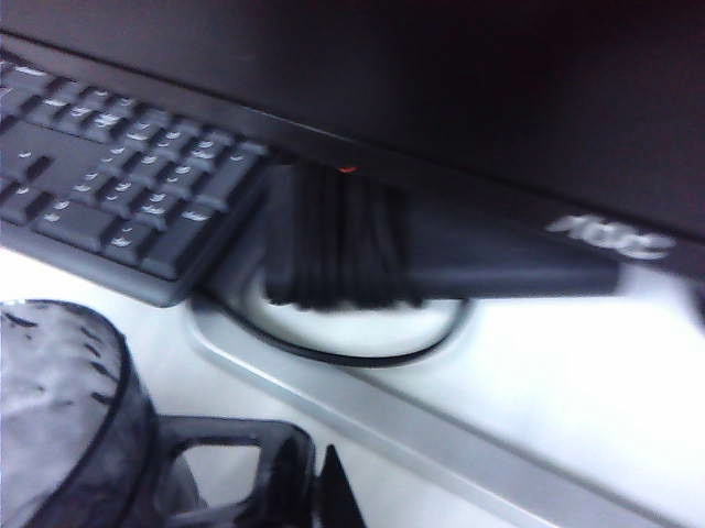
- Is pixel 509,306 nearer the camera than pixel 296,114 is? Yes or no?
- no
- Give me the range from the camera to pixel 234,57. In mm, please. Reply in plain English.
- Somewhere near 143mm.
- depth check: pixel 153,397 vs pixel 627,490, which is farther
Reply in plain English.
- Looks like pixel 153,397.
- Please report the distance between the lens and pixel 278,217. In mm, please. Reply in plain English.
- Close to 209mm.
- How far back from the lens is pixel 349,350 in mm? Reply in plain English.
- Roughly 204mm from the viewpoint.
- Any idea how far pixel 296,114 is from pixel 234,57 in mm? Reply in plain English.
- It comes to 23mm.
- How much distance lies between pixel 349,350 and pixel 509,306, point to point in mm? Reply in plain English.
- It comes to 72mm.
